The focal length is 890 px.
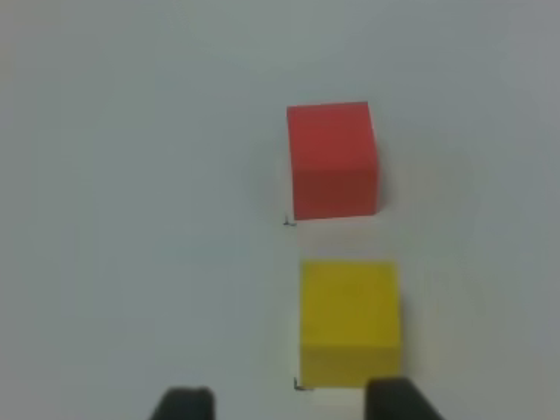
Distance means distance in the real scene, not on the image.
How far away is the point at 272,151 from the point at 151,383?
5.63 inches

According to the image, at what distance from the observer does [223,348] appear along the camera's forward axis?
0.396 meters

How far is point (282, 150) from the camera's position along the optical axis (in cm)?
46.6

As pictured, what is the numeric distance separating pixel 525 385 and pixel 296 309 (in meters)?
0.103

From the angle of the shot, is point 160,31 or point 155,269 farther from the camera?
point 160,31

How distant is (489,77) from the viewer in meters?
0.495

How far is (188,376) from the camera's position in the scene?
0.388 meters

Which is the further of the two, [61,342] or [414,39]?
[414,39]

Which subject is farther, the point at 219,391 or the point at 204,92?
the point at 204,92

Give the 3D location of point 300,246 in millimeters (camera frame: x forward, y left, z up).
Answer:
(430, -10, -18)

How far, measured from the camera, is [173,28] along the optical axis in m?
0.528

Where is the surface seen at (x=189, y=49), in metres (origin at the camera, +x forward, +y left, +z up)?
(0.517, 0.053, 0.094)

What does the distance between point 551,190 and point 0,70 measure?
311 millimetres

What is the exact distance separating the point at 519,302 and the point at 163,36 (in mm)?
257

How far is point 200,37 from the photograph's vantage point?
0.523 m

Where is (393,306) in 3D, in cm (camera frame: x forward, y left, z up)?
(36.3, -4.6, -3.9)

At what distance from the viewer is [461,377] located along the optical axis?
0.386 meters

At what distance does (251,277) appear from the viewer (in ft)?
1.374

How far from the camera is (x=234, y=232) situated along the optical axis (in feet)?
1.426

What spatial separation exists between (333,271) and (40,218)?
0.529 feet

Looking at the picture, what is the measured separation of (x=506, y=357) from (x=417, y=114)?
0.147m
